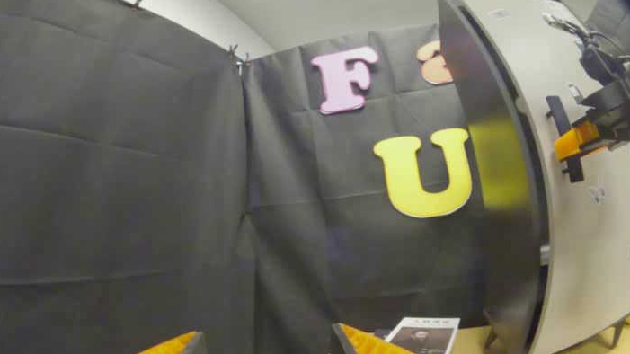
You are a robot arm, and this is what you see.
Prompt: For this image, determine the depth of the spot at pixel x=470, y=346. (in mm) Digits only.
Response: 615

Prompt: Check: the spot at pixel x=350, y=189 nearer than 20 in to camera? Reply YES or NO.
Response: NO

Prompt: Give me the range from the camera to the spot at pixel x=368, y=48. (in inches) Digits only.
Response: 46.5

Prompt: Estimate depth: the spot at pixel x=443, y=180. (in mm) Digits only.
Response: 971

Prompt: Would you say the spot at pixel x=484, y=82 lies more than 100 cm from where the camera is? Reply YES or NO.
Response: NO

